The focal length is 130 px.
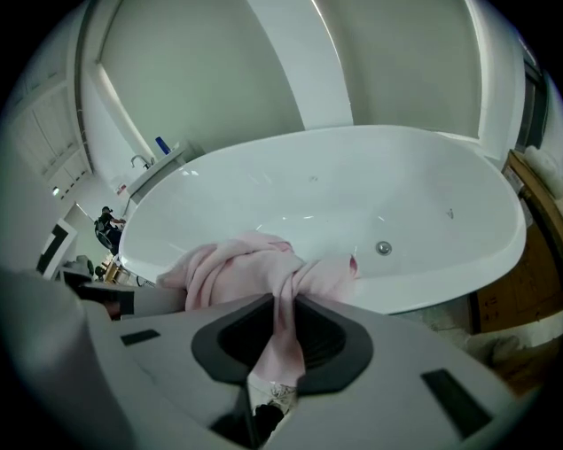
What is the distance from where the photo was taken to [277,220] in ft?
2.550

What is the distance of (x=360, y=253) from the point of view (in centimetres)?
52.1

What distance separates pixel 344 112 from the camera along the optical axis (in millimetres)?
412

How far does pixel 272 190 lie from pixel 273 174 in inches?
3.20

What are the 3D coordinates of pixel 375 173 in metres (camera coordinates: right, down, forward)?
(0.400, -0.226, 0.486)

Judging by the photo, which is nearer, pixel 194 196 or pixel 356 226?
pixel 356 226

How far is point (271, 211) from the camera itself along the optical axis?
767 millimetres

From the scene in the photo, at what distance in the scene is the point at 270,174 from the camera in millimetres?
664

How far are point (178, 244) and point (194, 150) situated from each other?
846 mm

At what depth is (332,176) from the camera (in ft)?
1.871

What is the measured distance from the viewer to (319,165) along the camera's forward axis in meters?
0.563

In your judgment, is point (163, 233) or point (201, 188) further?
point (201, 188)

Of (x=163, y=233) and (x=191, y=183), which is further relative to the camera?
(x=191, y=183)

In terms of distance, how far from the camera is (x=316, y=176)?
0.599m

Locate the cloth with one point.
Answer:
(242, 265)

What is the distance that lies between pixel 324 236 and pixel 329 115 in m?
0.536

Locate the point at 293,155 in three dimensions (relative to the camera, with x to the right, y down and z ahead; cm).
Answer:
(5.6, -32.0, 57.8)

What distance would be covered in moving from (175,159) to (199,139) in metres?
0.242
